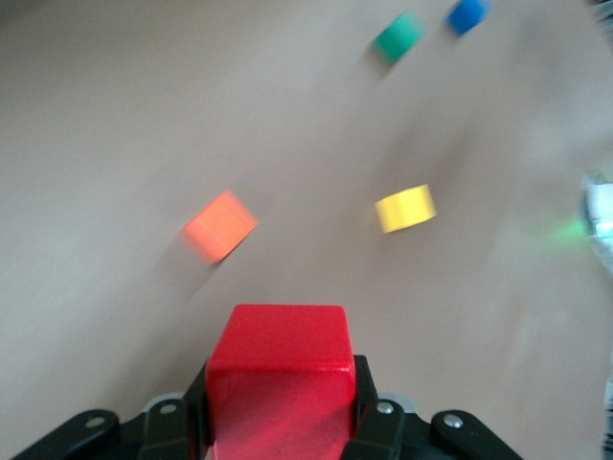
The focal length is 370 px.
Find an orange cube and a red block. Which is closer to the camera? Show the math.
Orange cube: pixel (224, 222), depth ≈ 39.5 cm
Red block: pixel (280, 366), depth ≈ 11.5 cm
Compare the depths: 11.5 < 39.5
Closer to the camera: red block
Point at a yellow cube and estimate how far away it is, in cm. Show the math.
Location: (407, 208)
Edge pixels: (399, 191), (411, 225)
Apparent size = √((411 - 399)² + (225 - 191)²) = 36 px
True size ≈ 5.2 cm
Distance = focal length · true size / apparent size = 370 · 5.2 / 36 = 53.4 cm
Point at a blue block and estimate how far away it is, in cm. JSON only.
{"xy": [465, 16], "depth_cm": 73.1}
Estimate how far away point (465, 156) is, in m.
0.71
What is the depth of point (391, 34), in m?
0.59
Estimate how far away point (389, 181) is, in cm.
59.4
